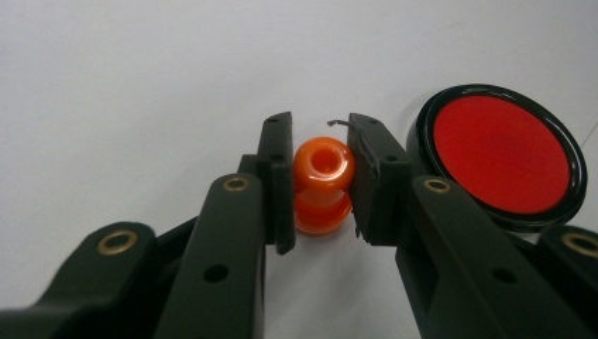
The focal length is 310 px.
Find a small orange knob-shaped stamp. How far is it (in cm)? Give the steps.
Location: (325, 160)
Opposite edges: (324, 137), (324, 235)
Size in the image = 235 − 137 = 98 px
Actual size ≈ 3.5 cm
Depth = focal length × actual size ÷ size in the image = 310 × 3.5 ÷ 98 = 11.1 cm
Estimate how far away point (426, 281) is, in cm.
7.2
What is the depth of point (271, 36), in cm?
16.0
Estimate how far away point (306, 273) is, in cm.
10.8
